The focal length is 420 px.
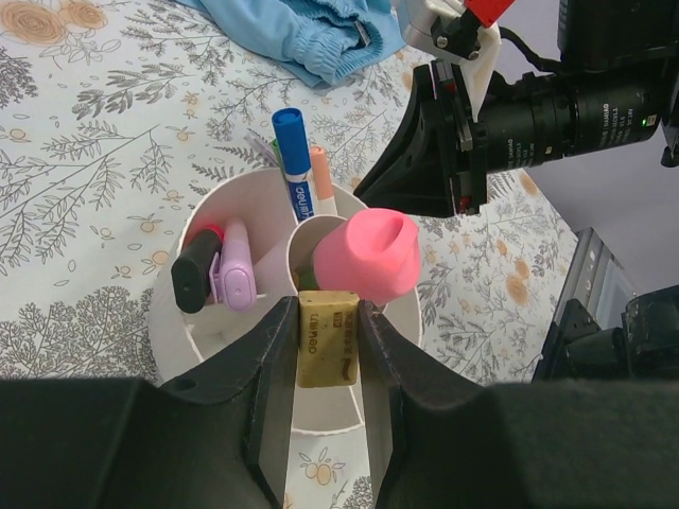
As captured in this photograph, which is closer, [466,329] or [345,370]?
[345,370]

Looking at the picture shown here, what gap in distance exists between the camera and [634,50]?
0.225m

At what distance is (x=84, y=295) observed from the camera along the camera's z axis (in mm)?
247

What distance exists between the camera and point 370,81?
511mm

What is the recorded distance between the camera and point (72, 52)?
12.07 inches

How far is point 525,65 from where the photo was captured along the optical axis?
61.0 cm

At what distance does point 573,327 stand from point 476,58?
0.431 meters

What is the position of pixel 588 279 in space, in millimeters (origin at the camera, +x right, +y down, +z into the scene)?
(387, 32, 620)

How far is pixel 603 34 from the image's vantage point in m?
0.222

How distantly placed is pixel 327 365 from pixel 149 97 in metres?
0.285

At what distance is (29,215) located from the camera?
0.248 metres

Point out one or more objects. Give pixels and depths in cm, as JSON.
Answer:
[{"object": "pink-capped bottle", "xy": [366, 255], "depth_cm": 17.0}, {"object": "white compartment bowl", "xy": [170, 318], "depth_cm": 18.9}, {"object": "black-and-red highlighter", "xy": [194, 270], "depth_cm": 16.6}, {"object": "tan eraser", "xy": [327, 339], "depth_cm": 14.1}, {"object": "pink tube", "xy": [236, 278], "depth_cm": 17.0}, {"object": "blue-capped pen", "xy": [289, 138], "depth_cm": 20.3}]

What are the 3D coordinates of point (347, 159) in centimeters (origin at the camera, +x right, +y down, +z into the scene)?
(1.7, -10.1, 42.7)

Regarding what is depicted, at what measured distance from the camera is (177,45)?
0.366m

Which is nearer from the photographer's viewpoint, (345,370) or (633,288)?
(345,370)

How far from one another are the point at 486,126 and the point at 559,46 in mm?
64

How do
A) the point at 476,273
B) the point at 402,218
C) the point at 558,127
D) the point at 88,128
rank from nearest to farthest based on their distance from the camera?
the point at 402,218 < the point at 558,127 < the point at 88,128 < the point at 476,273

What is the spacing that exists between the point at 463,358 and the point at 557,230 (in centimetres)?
34.3
